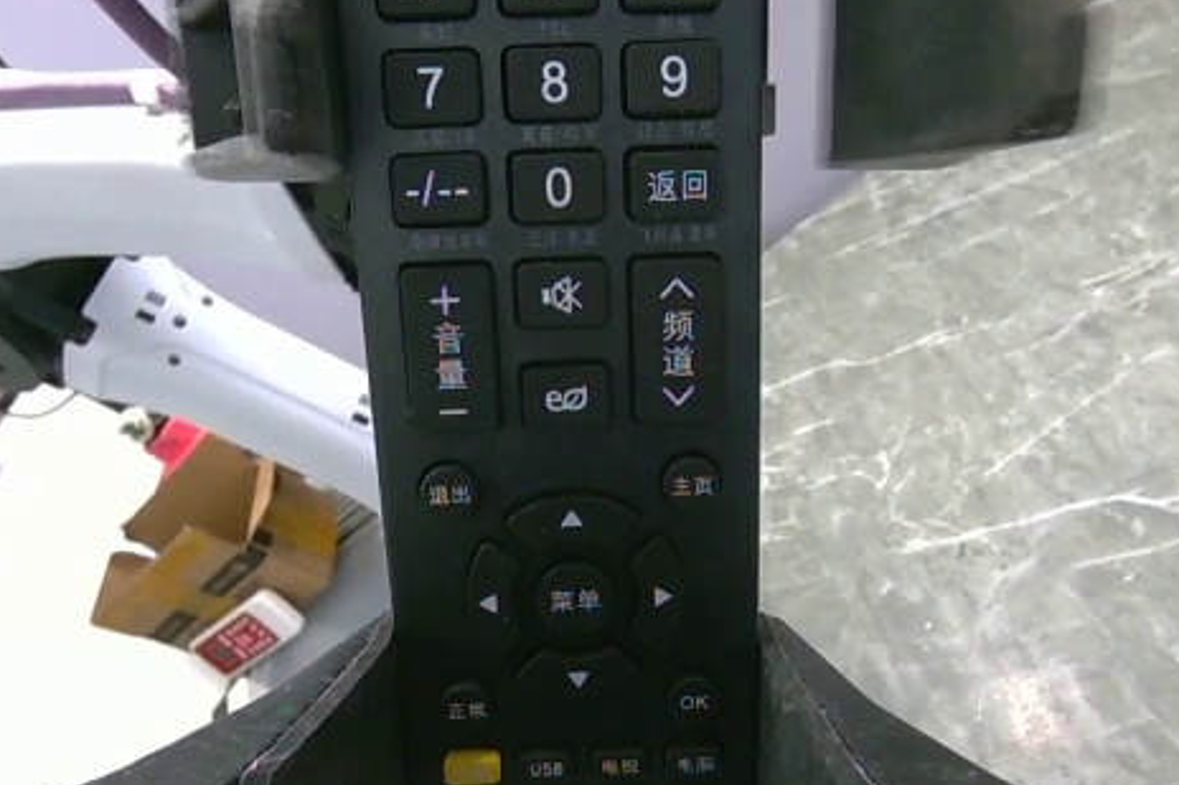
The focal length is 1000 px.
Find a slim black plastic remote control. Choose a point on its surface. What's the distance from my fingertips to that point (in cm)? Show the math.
Where the fingertips would meet: at (585, 634), depth ≈ 14.9 cm
Slim black plastic remote control: at (560, 64), depth ≈ 11.0 cm
Ahead = object depth - fingertip depth = 11.0 - 14.9 = -3.9 cm
Right of the fingertips ≈ -0.1 cm
Down from the fingertips ≈ -6.8 cm
Straight-line distance = √(ahead² + right² + down²) = √((-3.9)² + (-0.1)² + (-6.8)²) = 7.8 cm
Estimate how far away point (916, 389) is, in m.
0.54
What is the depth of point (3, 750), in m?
1.31
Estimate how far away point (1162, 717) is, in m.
0.37
